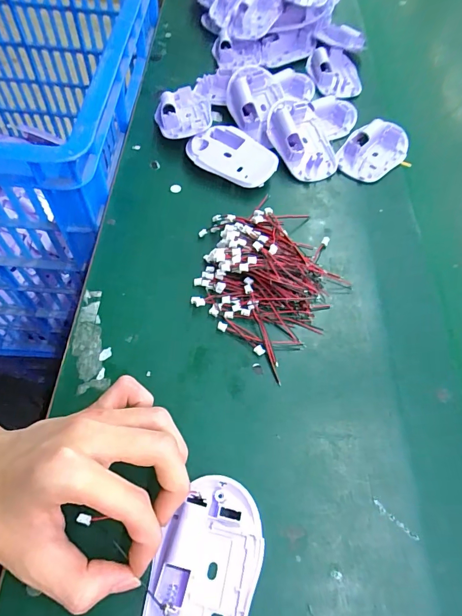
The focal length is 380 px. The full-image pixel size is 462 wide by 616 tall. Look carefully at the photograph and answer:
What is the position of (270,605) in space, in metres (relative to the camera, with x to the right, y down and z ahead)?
(0.022, 0.170, 0.217)

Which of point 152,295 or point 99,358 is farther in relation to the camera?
point 152,295

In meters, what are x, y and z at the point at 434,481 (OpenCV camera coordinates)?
(0.136, 0.116, 0.252)

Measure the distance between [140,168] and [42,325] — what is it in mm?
299

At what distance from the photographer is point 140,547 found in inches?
7.83

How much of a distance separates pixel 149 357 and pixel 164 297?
0.06 m

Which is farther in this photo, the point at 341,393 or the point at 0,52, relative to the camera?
the point at 0,52

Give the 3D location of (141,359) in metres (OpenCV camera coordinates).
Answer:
(-0.068, 0.040, 0.289)

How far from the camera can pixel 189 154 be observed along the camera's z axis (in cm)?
38.3

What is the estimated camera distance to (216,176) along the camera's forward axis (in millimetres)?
374

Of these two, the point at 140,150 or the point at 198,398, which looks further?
the point at 140,150

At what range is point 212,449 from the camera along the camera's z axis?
0.831 feet

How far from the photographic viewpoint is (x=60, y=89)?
690mm

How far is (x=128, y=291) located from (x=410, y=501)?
0.842ft

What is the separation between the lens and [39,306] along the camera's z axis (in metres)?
0.51

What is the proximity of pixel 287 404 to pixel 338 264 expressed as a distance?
13.8 centimetres

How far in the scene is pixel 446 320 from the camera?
13.17 inches

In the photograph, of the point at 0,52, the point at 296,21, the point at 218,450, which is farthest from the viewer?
the point at 0,52

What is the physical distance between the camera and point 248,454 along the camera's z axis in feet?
0.83

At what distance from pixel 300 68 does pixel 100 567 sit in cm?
54.8

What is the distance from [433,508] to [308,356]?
0.415ft

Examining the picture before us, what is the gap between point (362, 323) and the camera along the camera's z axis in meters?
0.31

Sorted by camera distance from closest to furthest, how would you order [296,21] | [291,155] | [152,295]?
[152,295] → [291,155] → [296,21]
